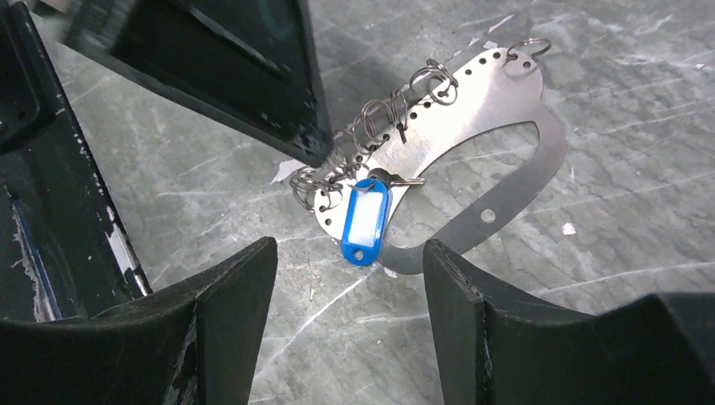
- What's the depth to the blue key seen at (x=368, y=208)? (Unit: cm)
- Its depth is about 20.4 cm.
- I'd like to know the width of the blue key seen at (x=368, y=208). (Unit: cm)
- Around 2.3 cm, I'd say.
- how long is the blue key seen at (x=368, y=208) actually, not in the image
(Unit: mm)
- 49 mm, roughly.
